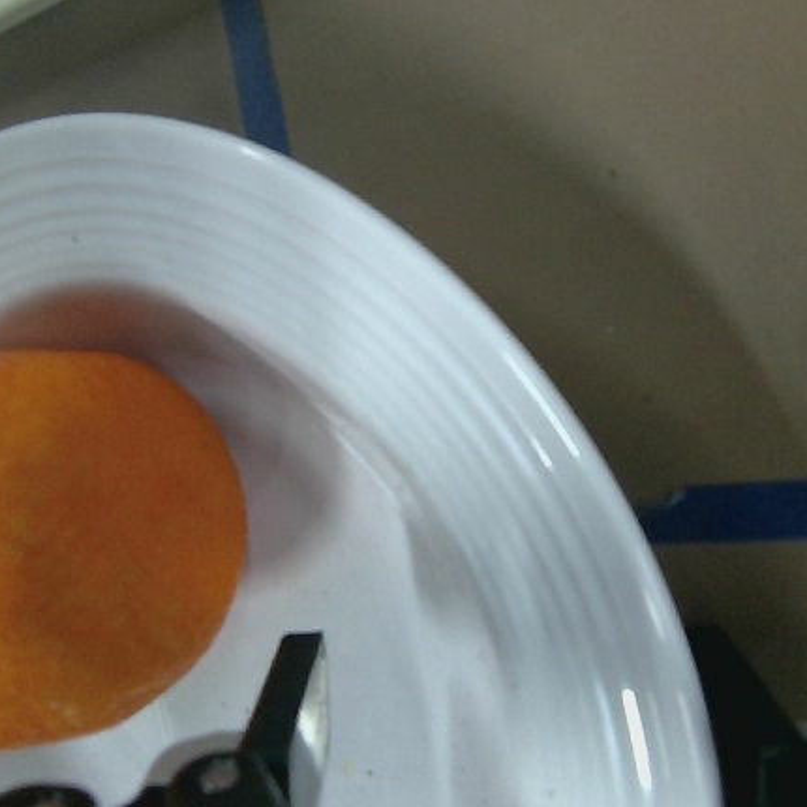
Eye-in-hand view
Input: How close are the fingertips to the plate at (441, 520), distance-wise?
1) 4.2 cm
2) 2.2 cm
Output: 1
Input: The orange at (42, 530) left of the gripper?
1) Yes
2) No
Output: 1
